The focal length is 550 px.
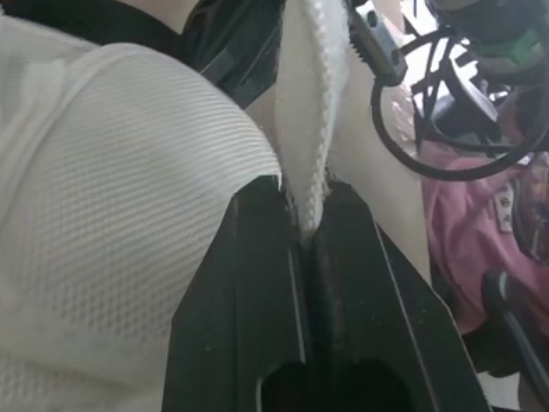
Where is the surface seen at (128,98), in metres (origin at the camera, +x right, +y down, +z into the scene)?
(-0.032, -0.024, 0.118)

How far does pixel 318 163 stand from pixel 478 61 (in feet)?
0.81

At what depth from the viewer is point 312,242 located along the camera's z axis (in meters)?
0.07

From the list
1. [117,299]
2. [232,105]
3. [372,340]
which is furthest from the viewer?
[232,105]

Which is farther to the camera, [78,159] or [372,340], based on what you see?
[78,159]

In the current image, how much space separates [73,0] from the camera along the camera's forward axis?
19.1 cm

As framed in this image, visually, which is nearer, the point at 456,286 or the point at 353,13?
the point at 353,13

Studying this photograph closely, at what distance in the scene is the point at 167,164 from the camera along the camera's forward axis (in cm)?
11.0

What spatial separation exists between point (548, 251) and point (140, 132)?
0.81 meters

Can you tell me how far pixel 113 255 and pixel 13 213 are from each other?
19mm

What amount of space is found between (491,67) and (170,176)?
23.1 cm

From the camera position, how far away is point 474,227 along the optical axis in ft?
2.71

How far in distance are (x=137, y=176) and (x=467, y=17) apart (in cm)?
20.0

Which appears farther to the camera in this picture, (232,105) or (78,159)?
(232,105)

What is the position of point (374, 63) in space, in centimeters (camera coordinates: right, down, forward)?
(3.7, -5.3, 20.2)

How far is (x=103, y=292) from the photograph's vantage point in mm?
92

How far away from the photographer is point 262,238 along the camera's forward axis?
7.0 cm

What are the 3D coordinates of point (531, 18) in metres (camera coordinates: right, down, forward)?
(0.113, -0.082, 0.242)

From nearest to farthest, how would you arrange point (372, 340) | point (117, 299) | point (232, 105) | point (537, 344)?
1. point (372, 340)
2. point (117, 299)
3. point (232, 105)
4. point (537, 344)

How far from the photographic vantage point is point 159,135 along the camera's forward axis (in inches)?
4.51

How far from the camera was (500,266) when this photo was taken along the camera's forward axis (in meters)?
0.80

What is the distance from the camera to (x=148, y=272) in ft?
0.31
